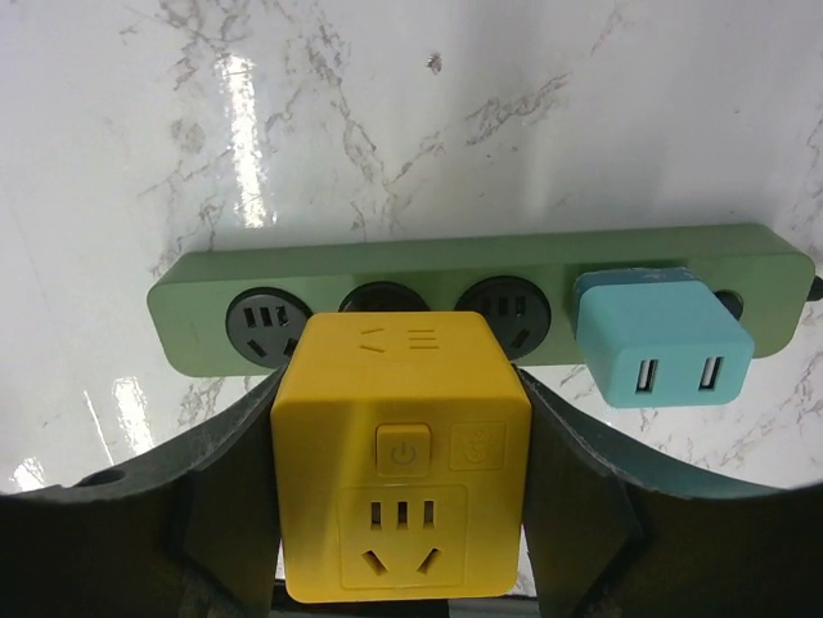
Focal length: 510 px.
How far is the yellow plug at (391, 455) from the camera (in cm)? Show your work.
Actual size ≈ 5.6 cm
Endpoints: (275, 459), (526, 451)
Size in the image = √((526 − 275)² + (459 − 451)²) = 251 px
Distance = focal length × actual size / size in the image = 510 × 5.6 / 251 = 11.4 cm
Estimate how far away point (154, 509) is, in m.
0.064
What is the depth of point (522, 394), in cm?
11.5
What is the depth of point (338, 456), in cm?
11.2
